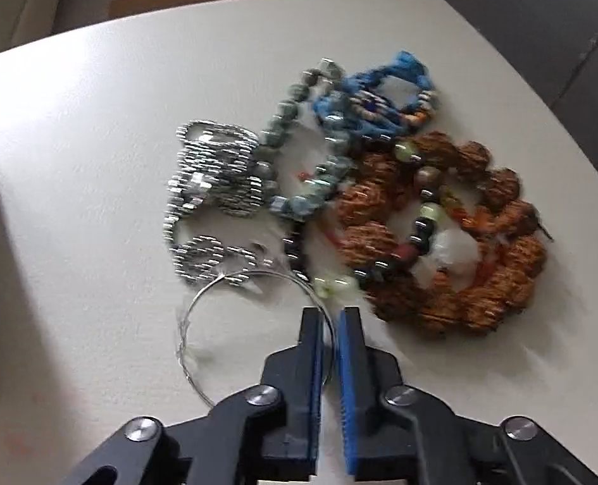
Q1. What's the additional depth of the spot at (489,33) compared with the spot at (131,251)?
A1. 417 millimeters.

Q2. What's the additional depth of the spot at (181,95) compared with the spot at (147,384)?
A2. 59 millimeters.

Q3. How far is the spot at (121,349) from where the picture was taken?
A3. 116 millimeters.

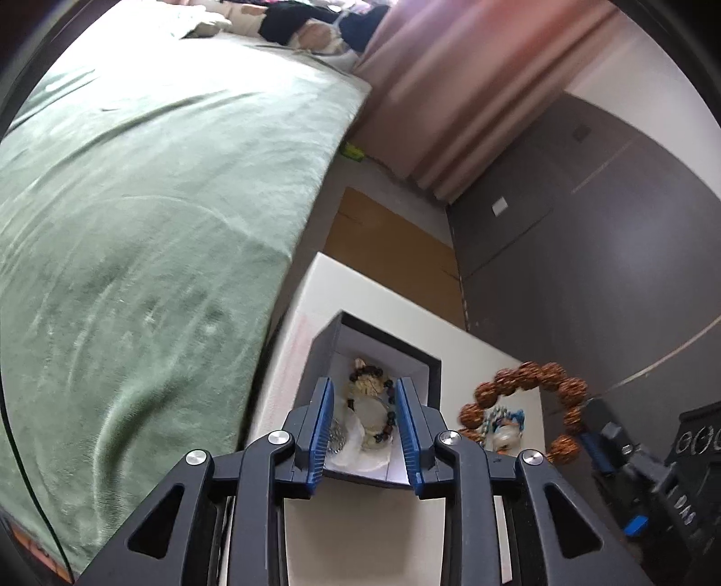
Q4. What's the additional depth of the spot at (367,307) compared with the spot at (226,346)?
A4. 98 millimeters.

Q5. What's the additional depth of the spot at (231,229) compared with the spot at (347,517)?
A5. 74 millimeters.

Q6. How far is the spot at (407,244) from where the picture was taken?
A6. 1193 millimeters.

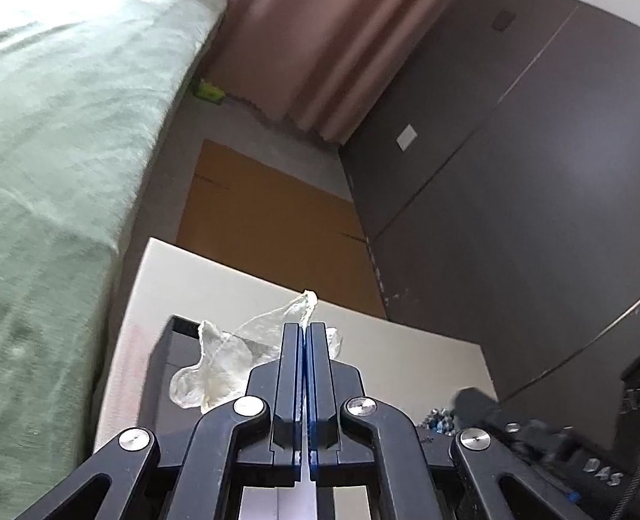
Q7. What's the additional depth of the spot at (512,170) compared with the spot at (447,389)?
A7. 491 millimeters.

Q8. What's the additional depth of the spot at (446,213) compared with the spot at (107,227)?
A8. 781 millimeters.

Q9. How far is the spot at (198,157) from where the picture was taken?
A9. 1111 millimeters.

